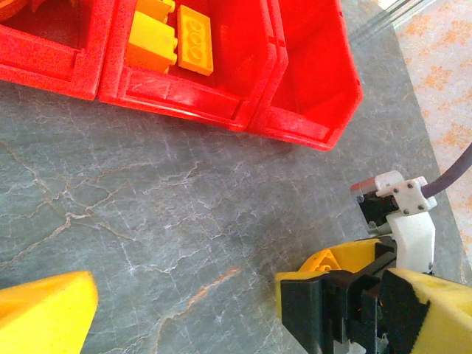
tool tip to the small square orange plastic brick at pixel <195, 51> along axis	22.3 centimetres
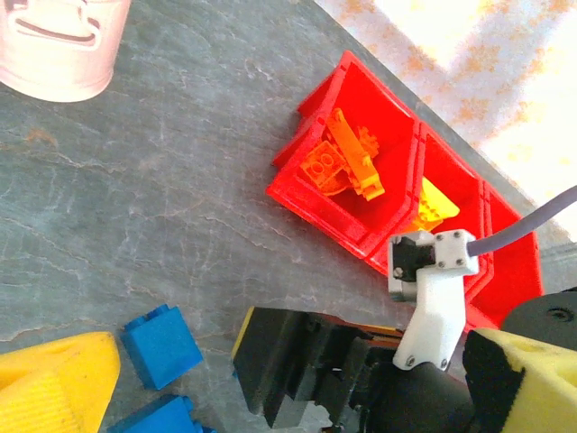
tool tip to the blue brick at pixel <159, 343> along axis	8.9 centimetres
